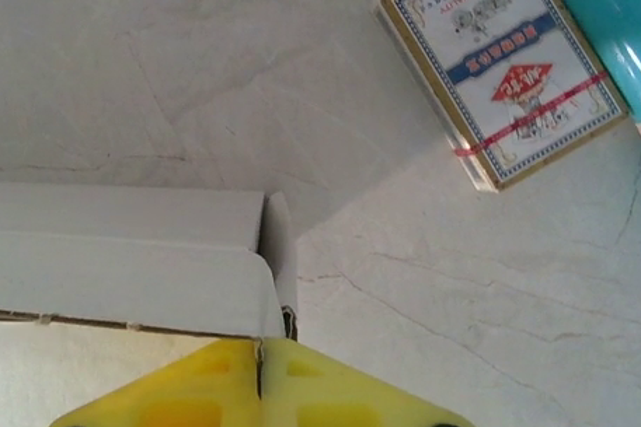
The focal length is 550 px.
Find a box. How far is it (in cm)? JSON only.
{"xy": [518, 86], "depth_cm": 20.7}
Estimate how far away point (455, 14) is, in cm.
20.8
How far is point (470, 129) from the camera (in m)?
0.208
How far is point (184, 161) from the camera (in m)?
0.232
